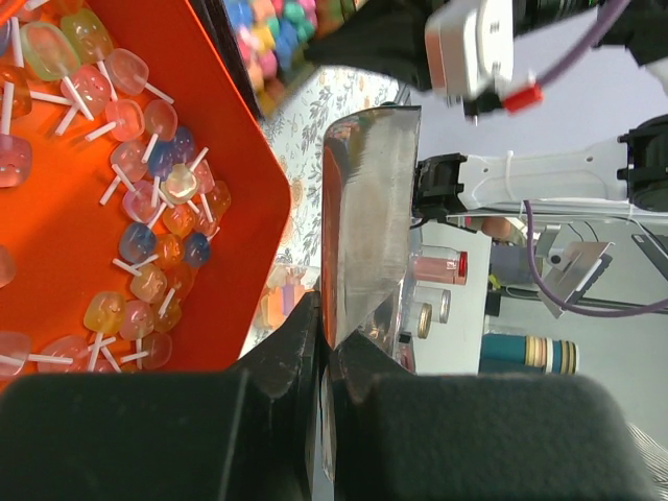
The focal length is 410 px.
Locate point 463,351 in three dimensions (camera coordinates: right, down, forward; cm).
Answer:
(84.8, 59.4, 250.5)

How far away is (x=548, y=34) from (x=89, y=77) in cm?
74.0

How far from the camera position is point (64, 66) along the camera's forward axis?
178 mm

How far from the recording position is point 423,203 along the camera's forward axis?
0.606 meters

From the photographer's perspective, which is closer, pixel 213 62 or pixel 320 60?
pixel 213 62

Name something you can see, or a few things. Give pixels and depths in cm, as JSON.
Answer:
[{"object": "orange tray", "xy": [63, 314], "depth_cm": 19.9}, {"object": "steel bowl", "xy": [365, 209], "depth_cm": 8.5}]

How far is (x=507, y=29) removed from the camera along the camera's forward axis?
0.217 meters

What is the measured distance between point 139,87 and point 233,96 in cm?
5.0

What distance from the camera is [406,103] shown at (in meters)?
0.827

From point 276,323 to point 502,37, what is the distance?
0.870ft

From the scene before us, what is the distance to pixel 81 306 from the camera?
207 millimetres

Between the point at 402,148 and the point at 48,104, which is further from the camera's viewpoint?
the point at 48,104

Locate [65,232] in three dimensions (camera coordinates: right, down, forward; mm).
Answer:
(-126, -11, 196)

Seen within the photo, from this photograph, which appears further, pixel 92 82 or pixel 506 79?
pixel 506 79

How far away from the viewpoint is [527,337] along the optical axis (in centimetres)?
250.6

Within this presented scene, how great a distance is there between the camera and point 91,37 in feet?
0.621

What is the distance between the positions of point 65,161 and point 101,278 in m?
0.062

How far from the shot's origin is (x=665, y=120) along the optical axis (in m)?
0.442
